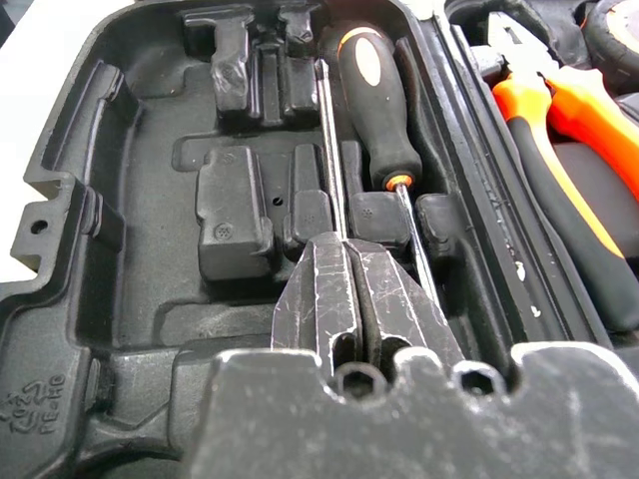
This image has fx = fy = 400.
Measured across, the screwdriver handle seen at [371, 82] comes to 21 millimetres.
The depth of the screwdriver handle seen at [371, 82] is 149 millimetres.
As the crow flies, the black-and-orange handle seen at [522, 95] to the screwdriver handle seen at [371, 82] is 56 millimetres.
